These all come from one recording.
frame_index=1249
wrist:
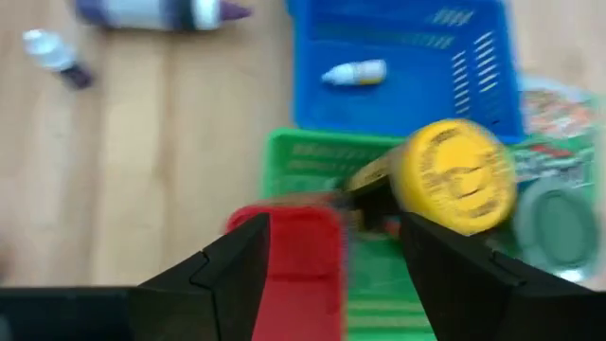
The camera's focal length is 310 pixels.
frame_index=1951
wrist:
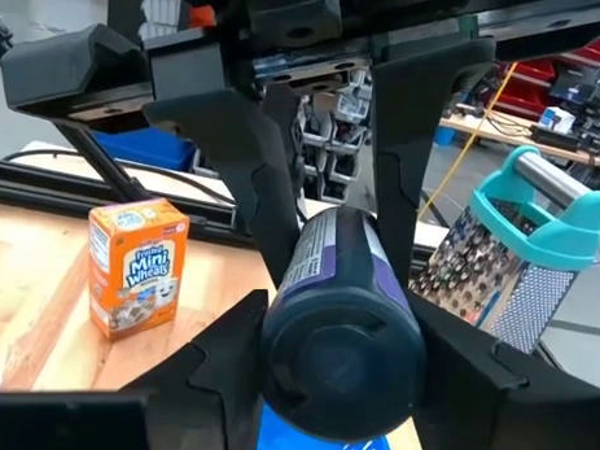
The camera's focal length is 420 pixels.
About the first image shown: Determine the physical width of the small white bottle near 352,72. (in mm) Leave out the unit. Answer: 18
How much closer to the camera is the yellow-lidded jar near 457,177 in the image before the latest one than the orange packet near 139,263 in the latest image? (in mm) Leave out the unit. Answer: 238
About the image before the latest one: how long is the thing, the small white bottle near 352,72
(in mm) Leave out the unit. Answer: 52
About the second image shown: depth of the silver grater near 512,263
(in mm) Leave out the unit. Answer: 370
